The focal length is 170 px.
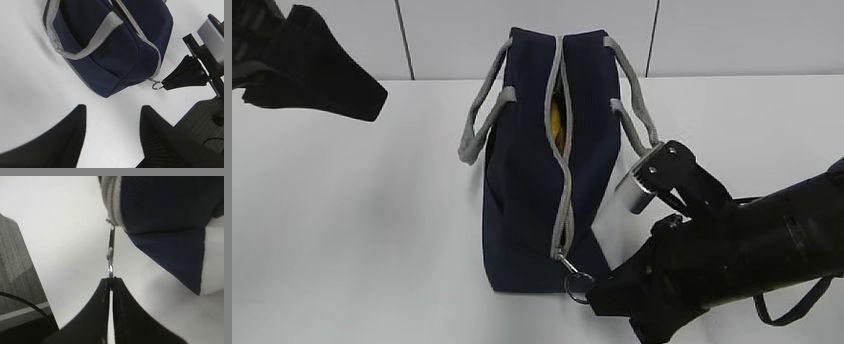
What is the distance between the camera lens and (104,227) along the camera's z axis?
0.816 feet

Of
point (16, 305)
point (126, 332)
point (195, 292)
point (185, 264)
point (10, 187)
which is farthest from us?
point (16, 305)

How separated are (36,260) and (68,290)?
76mm

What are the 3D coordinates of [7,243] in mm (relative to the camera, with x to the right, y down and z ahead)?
(-803, -78, 1321)

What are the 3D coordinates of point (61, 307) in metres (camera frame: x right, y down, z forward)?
(-0.067, 0.071, 0.227)

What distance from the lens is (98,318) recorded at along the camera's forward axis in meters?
0.072

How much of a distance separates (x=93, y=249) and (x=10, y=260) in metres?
1.238

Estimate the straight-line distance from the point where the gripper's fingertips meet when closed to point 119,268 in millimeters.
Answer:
101

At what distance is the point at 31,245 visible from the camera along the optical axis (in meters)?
0.278

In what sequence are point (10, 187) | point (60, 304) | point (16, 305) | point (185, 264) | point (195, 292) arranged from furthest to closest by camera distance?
1. point (16, 305)
2. point (10, 187)
3. point (60, 304)
4. point (195, 292)
5. point (185, 264)

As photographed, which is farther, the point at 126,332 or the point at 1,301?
the point at 1,301

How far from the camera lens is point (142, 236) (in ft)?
0.371

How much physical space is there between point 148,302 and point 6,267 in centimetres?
131.5

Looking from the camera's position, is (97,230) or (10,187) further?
(10,187)

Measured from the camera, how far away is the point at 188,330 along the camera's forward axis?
17.6 cm

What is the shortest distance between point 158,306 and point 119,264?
70 millimetres

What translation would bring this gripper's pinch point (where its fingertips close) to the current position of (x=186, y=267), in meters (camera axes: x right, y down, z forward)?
(0.057, -0.014, 0.011)

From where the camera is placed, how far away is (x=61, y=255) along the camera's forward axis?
0.255 metres

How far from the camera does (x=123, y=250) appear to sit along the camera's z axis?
22.8cm

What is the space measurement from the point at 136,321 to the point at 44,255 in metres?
0.226

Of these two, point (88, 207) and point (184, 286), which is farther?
point (88, 207)

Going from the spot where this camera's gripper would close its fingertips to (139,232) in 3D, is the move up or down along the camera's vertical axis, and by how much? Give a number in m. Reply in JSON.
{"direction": "up", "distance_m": 0.039}

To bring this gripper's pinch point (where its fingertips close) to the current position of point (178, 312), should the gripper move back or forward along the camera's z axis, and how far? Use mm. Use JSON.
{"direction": "forward", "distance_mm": 64}

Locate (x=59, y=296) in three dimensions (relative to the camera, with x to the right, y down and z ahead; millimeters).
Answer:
(-72, 58, 234)

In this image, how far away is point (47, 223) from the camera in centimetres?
28.5

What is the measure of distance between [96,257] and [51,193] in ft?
0.516

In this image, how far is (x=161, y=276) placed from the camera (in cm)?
20.2
